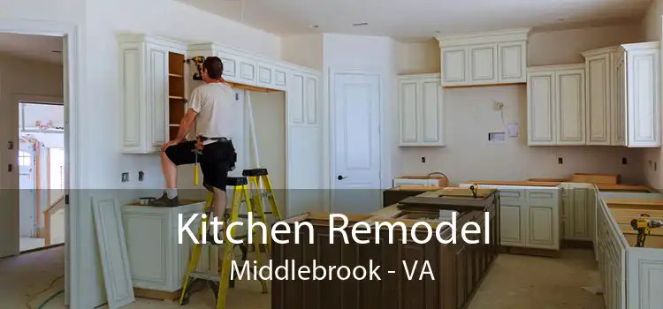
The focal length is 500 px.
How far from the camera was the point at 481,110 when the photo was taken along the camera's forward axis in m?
6.91

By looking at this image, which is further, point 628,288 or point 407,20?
point 407,20

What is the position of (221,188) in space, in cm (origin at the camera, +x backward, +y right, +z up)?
(-404, -89, -27)

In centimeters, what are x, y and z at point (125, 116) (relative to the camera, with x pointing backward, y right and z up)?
(-439, -181, 34)

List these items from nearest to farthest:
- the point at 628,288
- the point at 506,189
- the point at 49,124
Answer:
1. the point at 628,288
2. the point at 506,189
3. the point at 49,124

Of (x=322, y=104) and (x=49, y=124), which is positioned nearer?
(x=322, y=104)

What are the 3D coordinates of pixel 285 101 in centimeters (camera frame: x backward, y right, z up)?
(-598, -55, 64)

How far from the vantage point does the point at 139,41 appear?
427cm

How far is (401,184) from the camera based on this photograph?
6879 millimetres

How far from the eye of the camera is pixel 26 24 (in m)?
3.96

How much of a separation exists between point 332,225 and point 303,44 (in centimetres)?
397

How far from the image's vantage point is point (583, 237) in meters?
5.99

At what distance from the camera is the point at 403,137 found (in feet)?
23.1

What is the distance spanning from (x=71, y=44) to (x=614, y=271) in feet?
13.9

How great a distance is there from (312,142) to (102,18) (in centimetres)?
293

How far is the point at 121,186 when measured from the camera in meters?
4.43

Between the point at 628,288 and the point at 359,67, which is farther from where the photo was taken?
the point at 359,67

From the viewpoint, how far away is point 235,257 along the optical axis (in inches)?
213

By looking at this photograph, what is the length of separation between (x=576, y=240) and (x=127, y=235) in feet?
16.6

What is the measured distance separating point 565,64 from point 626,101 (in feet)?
4.58

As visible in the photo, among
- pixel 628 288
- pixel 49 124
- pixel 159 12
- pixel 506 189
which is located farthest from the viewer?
pixel 49 124

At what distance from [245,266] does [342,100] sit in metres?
2.77

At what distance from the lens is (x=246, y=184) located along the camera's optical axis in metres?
4.15
